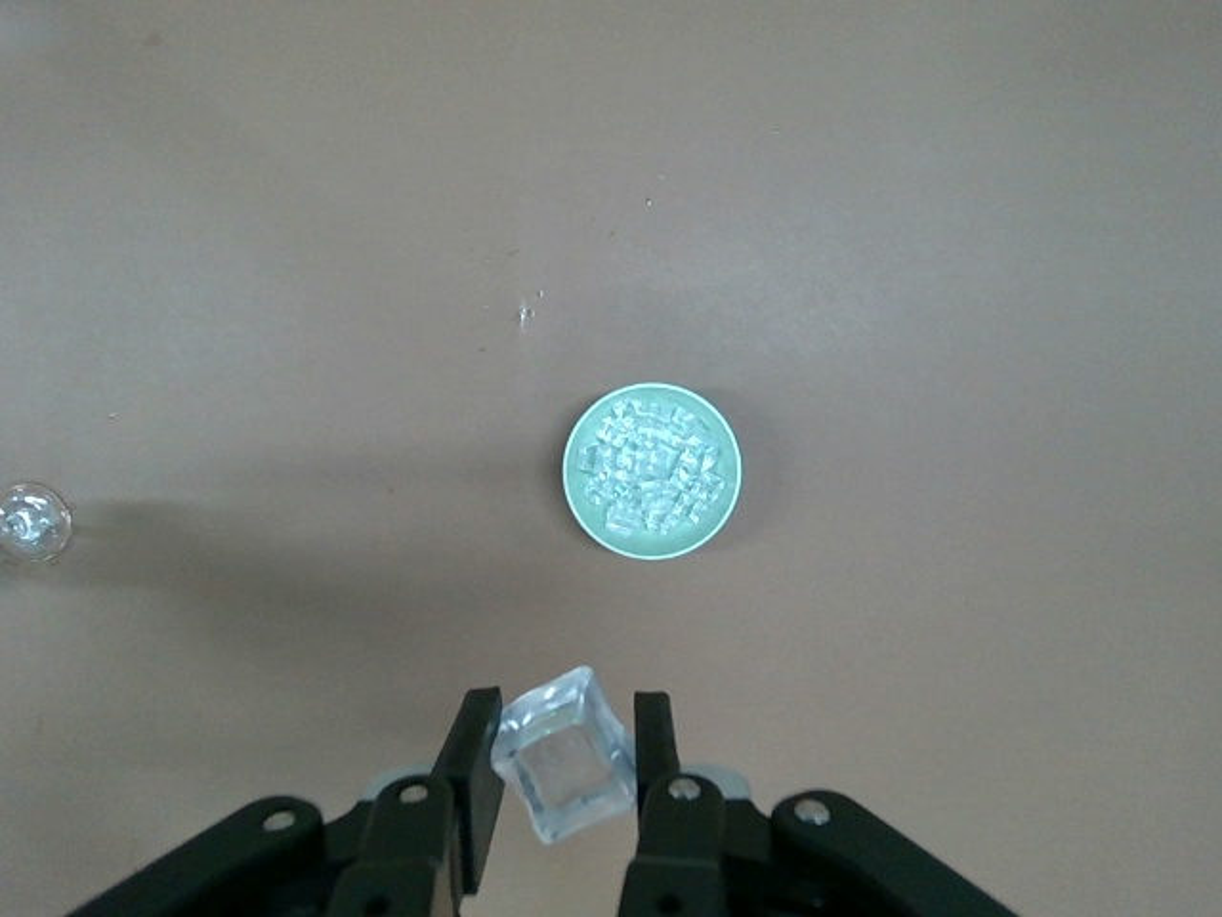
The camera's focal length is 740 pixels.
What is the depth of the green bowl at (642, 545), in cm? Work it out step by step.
Physical span ~ 13.6 cm
Opposite edges: (562, 470), (739, 470)
Span in the image = 739 - 562 = 177 px
Distance = focal length * physical span / span in the image = 740 * 13.6 / 177 = 56.9 cm
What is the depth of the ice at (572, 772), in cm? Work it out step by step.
Physical span ~ 3.4 cm
Opposite edges: (528, 692), (599, 820)
Span in the image = sqrt((599 - 528)**2 + (820 - 692)**2) = 146 px
Distance = focal length * physical span / span in the image = 740 * 3.4 / 146 = 17.2 cm
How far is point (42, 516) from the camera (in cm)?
63.2
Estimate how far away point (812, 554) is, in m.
0.61
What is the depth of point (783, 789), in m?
0.64
